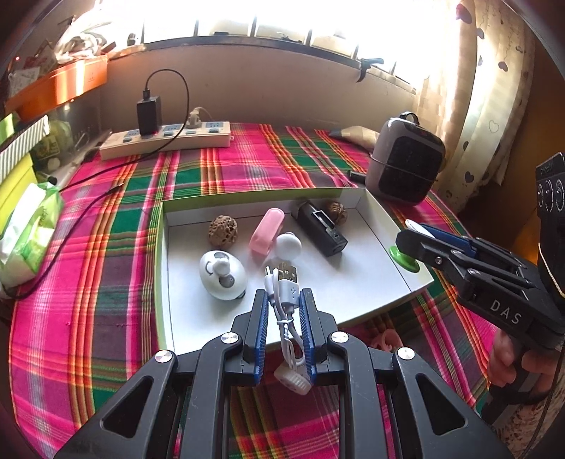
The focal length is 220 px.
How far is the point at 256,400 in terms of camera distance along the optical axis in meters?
0.122

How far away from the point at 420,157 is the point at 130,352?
0.404 metres

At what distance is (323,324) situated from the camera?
88 millimetres

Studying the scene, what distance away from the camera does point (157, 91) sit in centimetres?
37.2

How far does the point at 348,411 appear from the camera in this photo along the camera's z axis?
45mm

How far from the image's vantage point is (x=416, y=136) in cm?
23.7

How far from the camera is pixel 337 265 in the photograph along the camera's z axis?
0.215m

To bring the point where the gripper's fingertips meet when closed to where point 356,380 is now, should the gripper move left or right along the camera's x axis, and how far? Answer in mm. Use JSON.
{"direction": "right", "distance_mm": 24}

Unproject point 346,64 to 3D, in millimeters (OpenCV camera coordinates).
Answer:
(171, -470, 420)

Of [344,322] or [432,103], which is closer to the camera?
[344,322]

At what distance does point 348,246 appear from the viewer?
235 mm

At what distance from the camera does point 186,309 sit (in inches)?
6.12

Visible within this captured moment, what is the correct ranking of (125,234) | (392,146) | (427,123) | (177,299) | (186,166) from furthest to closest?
1. (427,123)
2. (186,166)
3. (392,146)
4. (125,234)
5. (177,299)

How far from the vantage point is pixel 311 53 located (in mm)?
394

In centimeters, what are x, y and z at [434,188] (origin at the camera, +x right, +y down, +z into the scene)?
(40.2, -13.8, 46.1)

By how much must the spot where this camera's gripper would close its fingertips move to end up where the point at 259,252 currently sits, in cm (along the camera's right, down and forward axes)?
(-2.1, -2.4, 6.7)

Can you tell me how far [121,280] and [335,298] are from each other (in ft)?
0.658

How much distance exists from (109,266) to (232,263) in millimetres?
130

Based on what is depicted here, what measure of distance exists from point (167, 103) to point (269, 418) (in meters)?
0.609

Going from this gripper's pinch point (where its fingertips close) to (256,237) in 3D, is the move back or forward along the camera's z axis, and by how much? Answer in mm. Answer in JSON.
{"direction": "forward", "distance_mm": 63}

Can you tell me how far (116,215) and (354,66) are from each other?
0.633m

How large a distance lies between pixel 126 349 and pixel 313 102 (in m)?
0.624

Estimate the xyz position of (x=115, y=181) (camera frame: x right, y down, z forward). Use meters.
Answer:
(-0.246, -0.087, 0.243)

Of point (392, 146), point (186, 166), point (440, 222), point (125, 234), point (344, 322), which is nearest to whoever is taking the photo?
point (344, 322)

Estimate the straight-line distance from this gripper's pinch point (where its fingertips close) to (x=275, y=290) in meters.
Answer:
0.015

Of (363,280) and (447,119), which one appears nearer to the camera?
(363,280)

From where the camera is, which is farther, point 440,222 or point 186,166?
point 440,222
